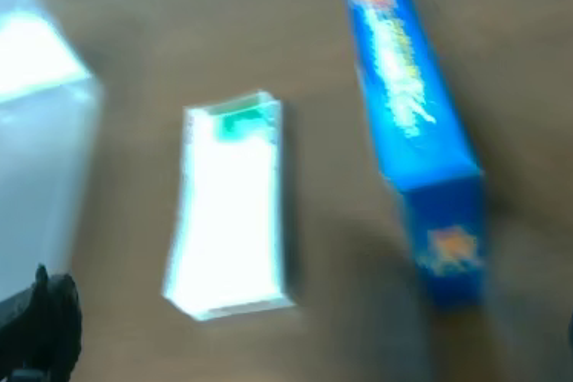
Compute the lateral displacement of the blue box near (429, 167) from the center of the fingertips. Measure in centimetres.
right: 3.0 centimetres

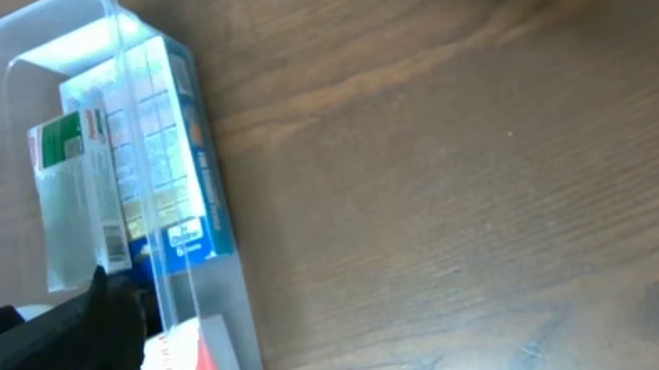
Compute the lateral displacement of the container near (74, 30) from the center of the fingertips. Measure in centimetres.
left: 24.1 centimetres

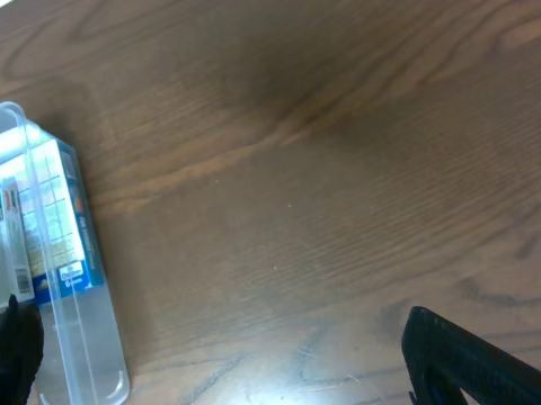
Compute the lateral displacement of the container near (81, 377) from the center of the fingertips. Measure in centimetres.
left: 13.1 centimetres

